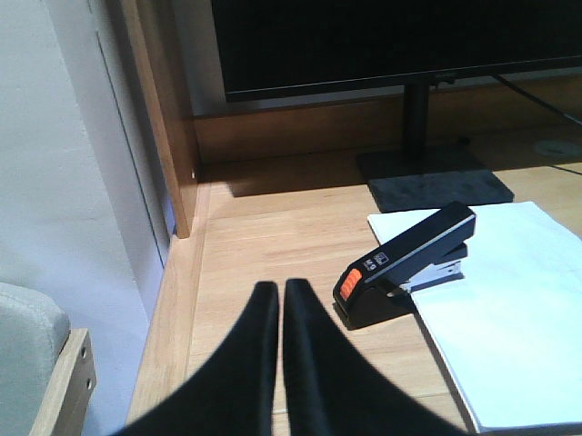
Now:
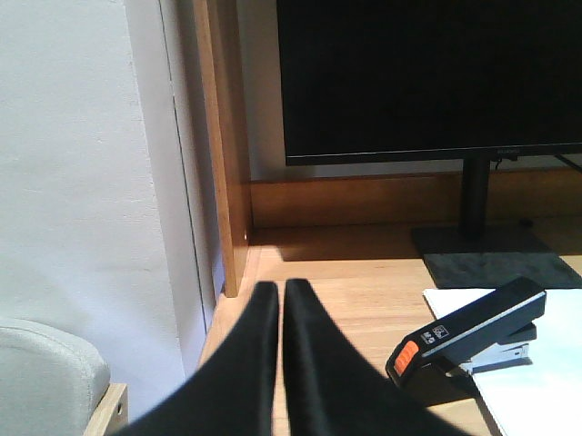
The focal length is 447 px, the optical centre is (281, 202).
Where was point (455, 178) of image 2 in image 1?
[397, 102]
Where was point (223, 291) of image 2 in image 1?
[175, 232]
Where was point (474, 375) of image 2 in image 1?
[412, 293]
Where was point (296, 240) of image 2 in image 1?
[244, 174]
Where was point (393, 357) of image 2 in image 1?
[339, 284]
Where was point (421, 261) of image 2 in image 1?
[366, 186]
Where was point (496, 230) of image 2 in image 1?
[436, 150]
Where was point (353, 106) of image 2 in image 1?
[291, 35]
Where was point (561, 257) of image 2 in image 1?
[494, 173]
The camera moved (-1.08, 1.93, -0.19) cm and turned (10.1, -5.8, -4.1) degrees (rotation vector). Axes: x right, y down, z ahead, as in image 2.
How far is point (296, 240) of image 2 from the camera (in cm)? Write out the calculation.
Match in image 1: (244, 174)
Lens distortion: small
With the camera's turn undone = (244, 174) rotated by (-10.1, 5.8, 4.1) degrees = (289, 252)
Shift in y = 252 - 240 = 12 px
Pixels from centre = 252 - 202 = 50 px
Depth = (focal length * move down - pixels from centre * move ahead) / shift = (447 * 1.93 - 50 * (-0.19)) / 12 = (862.71 - (-9.5)) / 12 = 872.21 / 12 = 72.7 cm
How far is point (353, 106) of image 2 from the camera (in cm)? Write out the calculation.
Match in image 1: (291, 35)
Lens distortion: small
With the camera's turn undone = (291, 35) rotated by (-10.1, 5.8, 4.1) degrees = (344, 122)
Shift in y = 122 - 106 = 16 px
Pixels from centre = 122 - 202 = -80 px
Depth = (focal length * move down - pixels from centre * move ahead) / shift = (447 * 1.93 - (-80) * (-0.19)) / 16 = (862.71 - 15.2) / 16 = 847.51 / 16 = 53.0 cm
